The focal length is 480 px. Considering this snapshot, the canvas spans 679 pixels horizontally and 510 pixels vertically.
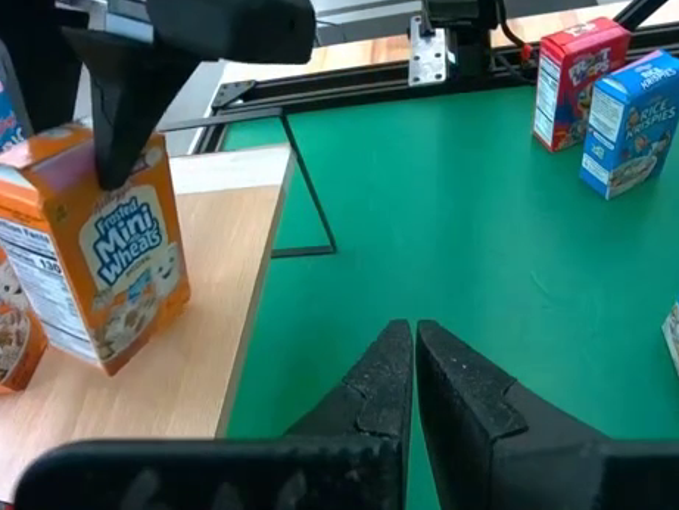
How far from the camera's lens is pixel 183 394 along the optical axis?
28.2 cm

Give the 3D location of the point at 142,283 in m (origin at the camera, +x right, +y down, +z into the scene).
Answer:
(-0.108, 0.016, 0.270)

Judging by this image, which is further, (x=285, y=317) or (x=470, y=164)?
(x=470, y=164)

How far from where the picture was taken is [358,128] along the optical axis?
2.089 ft

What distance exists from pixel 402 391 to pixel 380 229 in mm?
454

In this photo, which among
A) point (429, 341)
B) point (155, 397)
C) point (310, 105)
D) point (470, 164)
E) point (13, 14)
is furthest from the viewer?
point (310, 105)

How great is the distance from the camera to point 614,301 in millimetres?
401

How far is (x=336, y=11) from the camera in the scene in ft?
9.09

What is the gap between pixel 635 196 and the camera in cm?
46.4

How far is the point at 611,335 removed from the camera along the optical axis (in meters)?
0.38

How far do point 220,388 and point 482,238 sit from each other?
0.31m

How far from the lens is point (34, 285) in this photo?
0.24 metres

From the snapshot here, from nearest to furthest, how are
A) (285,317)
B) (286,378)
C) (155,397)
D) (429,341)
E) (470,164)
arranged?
1. (429,341)
2. (155,397)
3. (286,378)
4. (285,317)
5. (470,164)

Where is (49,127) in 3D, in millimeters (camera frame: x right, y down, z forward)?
(-135, -59, 229)

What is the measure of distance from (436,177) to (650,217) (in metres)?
0.22

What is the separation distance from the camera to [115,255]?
24.7 cm

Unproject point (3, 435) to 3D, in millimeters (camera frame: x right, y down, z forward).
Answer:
(-200, 108, 294)

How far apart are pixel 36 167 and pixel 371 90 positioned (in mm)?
526

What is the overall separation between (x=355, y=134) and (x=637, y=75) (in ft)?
1.10

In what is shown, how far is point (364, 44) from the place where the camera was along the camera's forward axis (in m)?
0.75

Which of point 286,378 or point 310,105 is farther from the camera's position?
point 310,105

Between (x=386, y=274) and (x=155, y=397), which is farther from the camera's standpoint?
(x=386, y=274)
